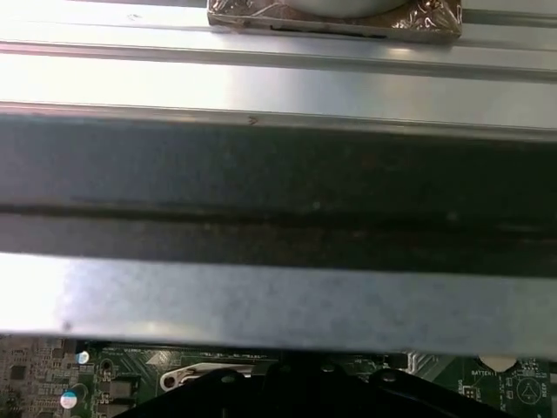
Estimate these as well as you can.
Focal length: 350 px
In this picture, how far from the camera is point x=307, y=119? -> approx. 21.5 centimetres
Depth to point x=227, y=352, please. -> approx. 17.1 centimetres
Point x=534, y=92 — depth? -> approx. 21.7 centimetres
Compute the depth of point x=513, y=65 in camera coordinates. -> approx. 22.0 centimetres
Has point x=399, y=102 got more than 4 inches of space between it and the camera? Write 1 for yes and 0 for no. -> 1
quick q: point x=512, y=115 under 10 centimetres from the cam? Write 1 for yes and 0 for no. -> 0
